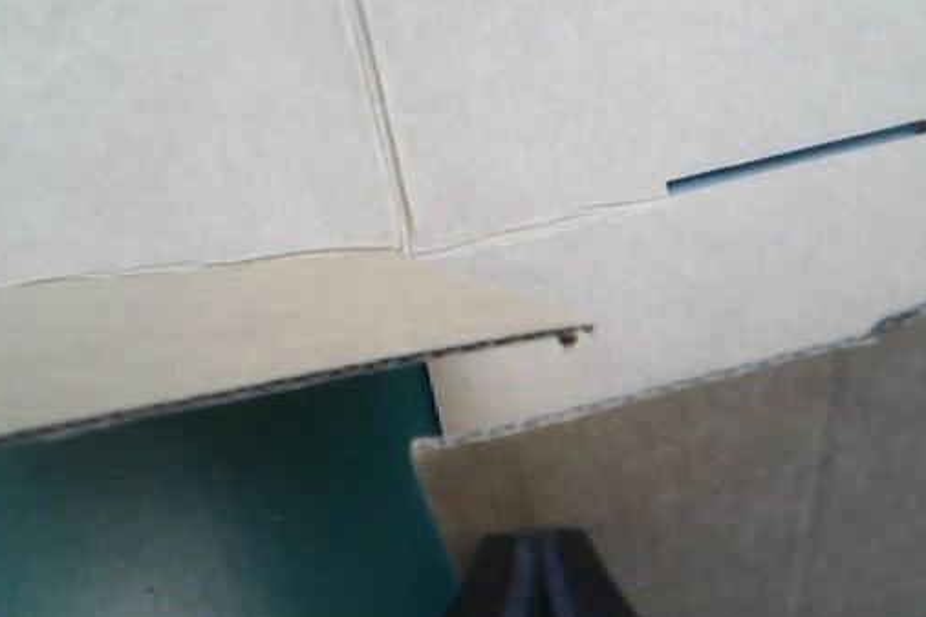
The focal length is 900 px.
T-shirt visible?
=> no
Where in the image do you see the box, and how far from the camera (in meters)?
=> x=773, y=77, 0.190 m
